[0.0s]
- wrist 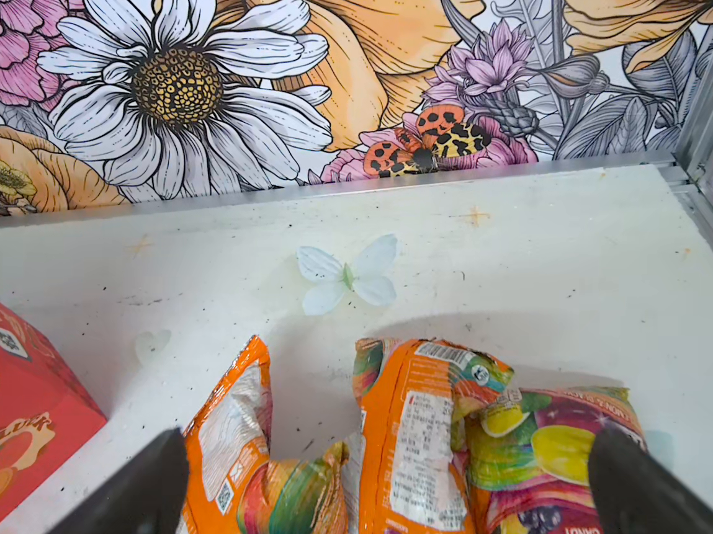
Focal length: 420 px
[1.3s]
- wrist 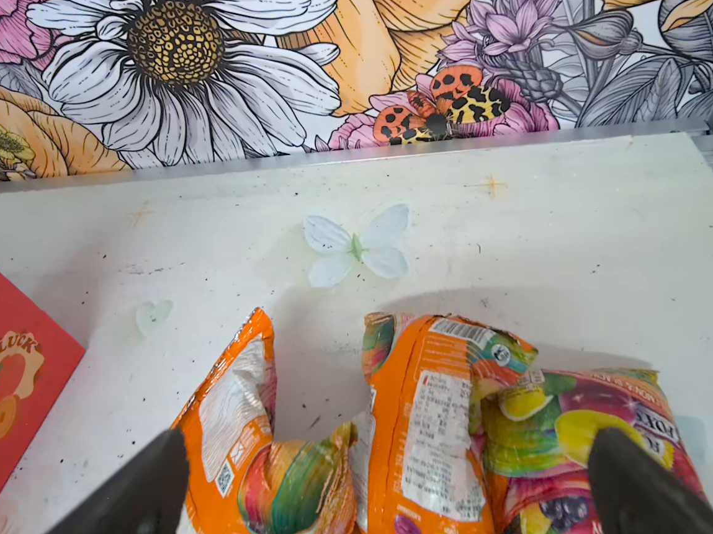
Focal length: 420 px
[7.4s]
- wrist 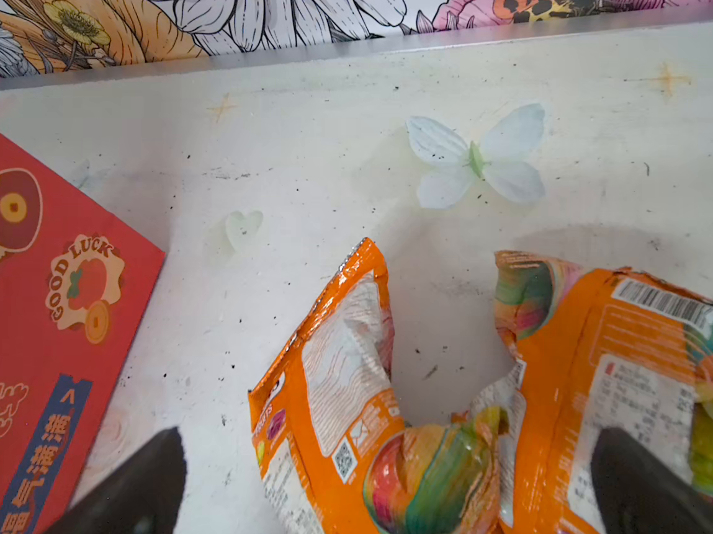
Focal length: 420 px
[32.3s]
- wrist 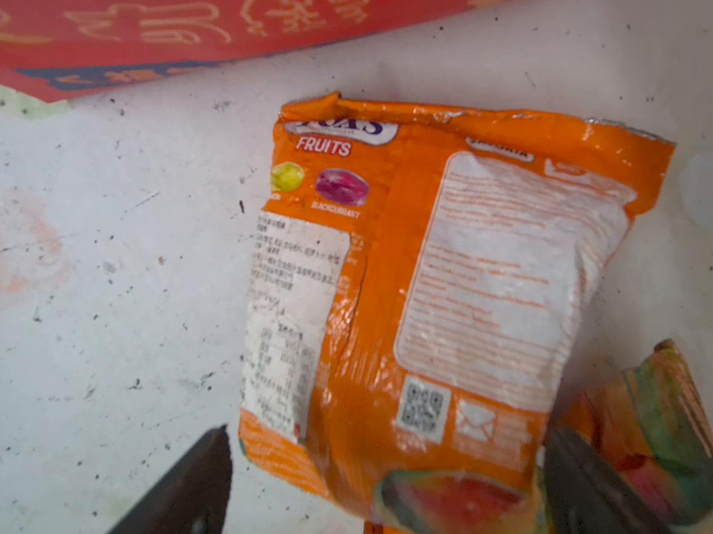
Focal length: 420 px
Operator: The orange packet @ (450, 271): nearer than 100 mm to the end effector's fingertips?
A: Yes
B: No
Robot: A
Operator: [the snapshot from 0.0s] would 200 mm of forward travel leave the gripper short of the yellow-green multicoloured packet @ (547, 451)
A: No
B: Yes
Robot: A
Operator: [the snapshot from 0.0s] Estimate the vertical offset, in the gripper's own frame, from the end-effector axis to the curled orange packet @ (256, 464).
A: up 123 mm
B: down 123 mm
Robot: B
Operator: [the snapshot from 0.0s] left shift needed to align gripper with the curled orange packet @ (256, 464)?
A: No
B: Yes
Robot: B
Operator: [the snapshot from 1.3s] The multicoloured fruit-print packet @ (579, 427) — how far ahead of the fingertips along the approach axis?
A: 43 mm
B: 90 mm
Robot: B
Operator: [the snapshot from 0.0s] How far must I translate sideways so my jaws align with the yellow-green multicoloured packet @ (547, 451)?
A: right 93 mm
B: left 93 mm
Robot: A
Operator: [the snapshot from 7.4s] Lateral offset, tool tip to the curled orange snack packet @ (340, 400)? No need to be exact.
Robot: left 19 mm
